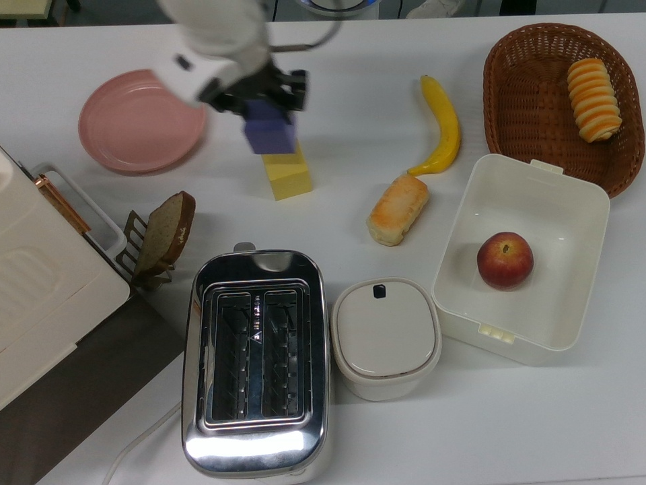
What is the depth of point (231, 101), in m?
0.784
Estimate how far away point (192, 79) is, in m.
0.615
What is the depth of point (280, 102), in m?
0.766
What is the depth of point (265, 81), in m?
0.690
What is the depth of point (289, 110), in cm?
78.8
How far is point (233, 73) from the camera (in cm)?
63.0
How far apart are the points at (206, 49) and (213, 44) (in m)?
0.012
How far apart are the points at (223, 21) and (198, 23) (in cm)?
2.2
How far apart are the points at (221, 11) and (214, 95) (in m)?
0.226
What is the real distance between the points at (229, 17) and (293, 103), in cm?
22.8
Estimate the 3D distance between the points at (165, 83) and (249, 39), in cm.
10.2
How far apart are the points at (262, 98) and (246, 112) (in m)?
0.083
